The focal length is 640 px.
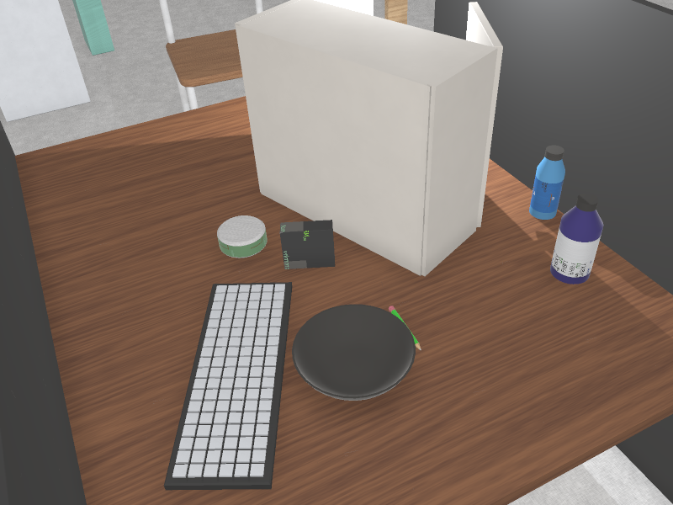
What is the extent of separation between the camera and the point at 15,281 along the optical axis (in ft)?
2.73

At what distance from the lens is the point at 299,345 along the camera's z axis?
2.949 feet

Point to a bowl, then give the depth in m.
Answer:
(353, 352), 0.929 m

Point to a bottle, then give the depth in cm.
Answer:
(548, 184), 110.5 cm

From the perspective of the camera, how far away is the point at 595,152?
4.434 ft

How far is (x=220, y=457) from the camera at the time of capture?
0.80 metres

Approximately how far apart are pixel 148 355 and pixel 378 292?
368mm

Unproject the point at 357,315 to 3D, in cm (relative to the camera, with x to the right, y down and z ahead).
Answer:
(3.1, 9.3, 94.5)

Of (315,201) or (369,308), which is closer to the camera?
(369,308)

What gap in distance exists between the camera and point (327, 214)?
44.93 inches

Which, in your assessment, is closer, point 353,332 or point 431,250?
point 353,332

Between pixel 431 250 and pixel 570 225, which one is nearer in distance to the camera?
pixel 570 225

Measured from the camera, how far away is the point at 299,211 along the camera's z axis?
1.20m

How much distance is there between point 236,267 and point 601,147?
80.1cm

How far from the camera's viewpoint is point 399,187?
0.98 m

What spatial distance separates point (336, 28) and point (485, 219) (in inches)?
16.91

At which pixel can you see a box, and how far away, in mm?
(307, 244), 1047 mm

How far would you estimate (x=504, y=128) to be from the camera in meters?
1.61

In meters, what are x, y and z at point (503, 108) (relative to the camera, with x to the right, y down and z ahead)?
(0.415, -0.357, 1.584)

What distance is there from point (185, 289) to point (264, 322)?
174 millimetres
